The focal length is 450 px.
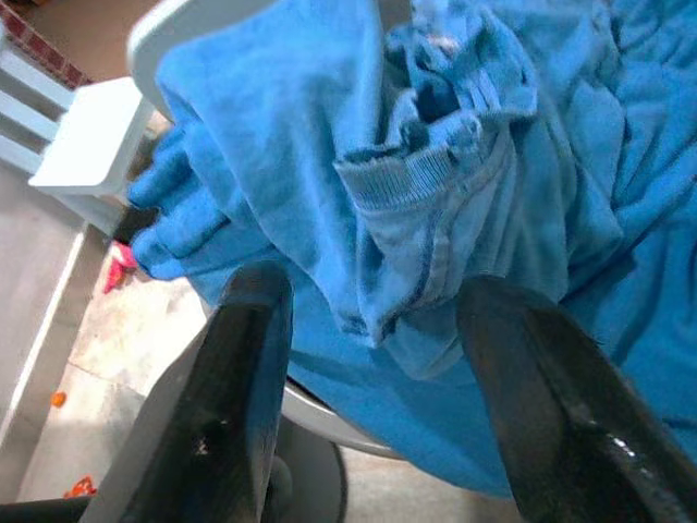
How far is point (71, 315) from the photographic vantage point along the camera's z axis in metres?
1.166

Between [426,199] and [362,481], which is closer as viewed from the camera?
[426,199]

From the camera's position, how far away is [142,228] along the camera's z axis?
281mm

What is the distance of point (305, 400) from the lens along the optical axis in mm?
225

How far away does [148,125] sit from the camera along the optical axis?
1.029 meters

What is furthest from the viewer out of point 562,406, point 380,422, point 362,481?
point 362,481

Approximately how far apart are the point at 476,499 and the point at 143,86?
72.4 centimetres

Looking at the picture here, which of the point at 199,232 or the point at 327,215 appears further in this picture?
the point at 199,232

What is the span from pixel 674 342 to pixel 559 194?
0.069 meters

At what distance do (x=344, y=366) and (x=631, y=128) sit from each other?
152 mm

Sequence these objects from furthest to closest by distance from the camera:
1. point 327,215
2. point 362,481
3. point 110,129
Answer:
point 110,129 > point 362,481 > point 327,215

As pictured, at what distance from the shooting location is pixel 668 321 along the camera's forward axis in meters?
0.160

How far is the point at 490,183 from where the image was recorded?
0.128 m

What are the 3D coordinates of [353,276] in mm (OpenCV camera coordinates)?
(1, 5, 142)

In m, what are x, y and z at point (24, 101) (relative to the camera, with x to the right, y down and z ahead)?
(-0.780, -0.381, 1.060)

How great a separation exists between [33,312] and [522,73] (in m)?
1.276

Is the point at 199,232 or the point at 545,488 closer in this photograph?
the point at 545,488

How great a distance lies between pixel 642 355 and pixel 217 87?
0.631ft

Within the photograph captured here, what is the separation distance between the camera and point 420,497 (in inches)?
28.90

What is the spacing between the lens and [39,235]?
1.113m

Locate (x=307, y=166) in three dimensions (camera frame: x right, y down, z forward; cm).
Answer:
(-1.5, -3.3, 15.7)

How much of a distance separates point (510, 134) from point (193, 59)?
140mm

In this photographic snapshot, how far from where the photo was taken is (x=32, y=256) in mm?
1096
